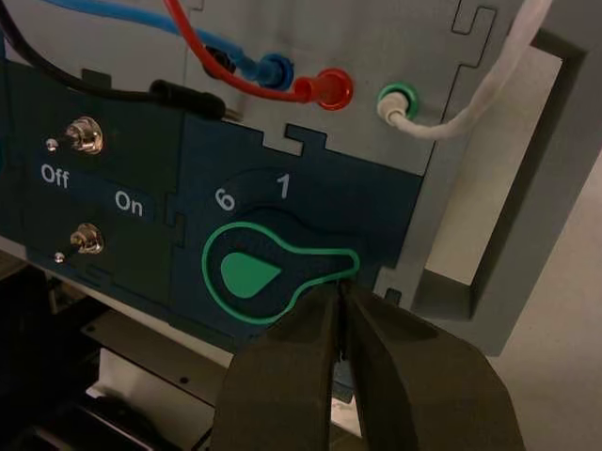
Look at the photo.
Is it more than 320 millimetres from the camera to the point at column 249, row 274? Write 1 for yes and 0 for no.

0

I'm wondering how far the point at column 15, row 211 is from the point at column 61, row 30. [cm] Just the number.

10.7

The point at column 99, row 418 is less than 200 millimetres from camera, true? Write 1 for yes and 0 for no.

0

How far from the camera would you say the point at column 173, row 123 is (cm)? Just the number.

17.0

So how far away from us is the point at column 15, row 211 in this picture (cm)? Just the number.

22.6

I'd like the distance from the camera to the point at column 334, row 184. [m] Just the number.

0.151

